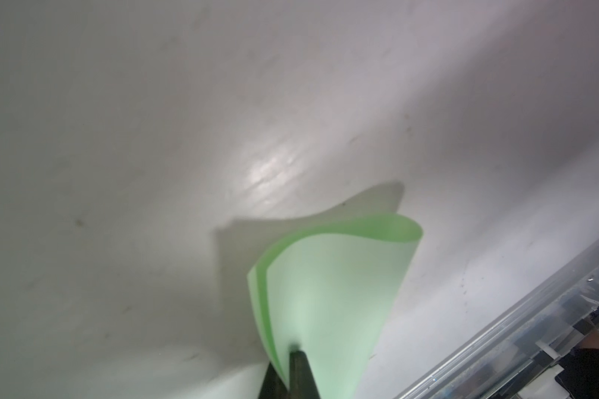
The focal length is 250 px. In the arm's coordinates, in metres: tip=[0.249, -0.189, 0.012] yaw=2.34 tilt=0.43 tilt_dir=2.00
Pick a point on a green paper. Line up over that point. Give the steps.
Green paper: pixel (324, 280)
Where the gripper would land: (287, 348)
Gap right in the picture: about 0.014 m
Gap up in the picture: about 0.034 m
Picture right, in the arm's axes = (cos(yaw), sin(yaw)) = (cos(2.34), sin(2.34)) = (-0.696, 0.718)
Picture up, in the arm's axes = (-sin(yaw), cos(yaw)) = (-0.718, -0.696)
Move = gap right * picture right + gap up * picture up = 0.014 * (-0.696, 0.718) + 0.034 * (-0.718, -0.696) = (-0.034, -0.014) m
Goal = tip + move = (0.249, -0.189) + (-0.034, -0.014) = (0.215, -0.203) m
Distance to move = sqrt((-0.034)^2 + (-0.014)^2) = 0.037 m
Lined up before the move (within 0.02 m)? 0.037 >= 0.02, so no
